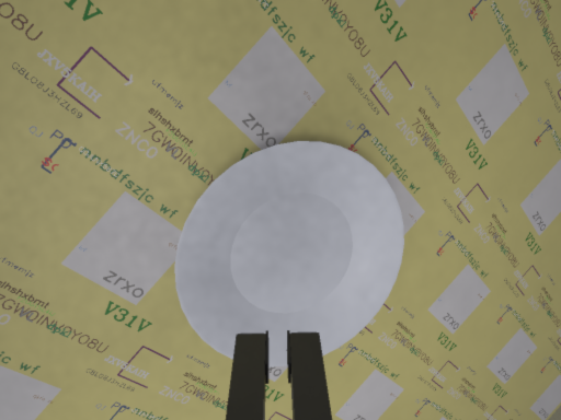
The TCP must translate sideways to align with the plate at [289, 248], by 1.2 centimetres right.
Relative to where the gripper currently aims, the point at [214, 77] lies 4.5 centimetres left and 8.9 centimetres up.
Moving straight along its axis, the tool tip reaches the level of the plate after 13.3 centimetres.
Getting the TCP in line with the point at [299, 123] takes 2.0 centimetres right and 5.2 centimetres up.
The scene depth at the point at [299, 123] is 25.0 centimetres.
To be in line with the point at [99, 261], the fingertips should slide 13.7 centimetres left.
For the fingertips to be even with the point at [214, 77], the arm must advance 15.8 centimetres.
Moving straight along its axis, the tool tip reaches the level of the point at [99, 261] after 9.8 centimetres.
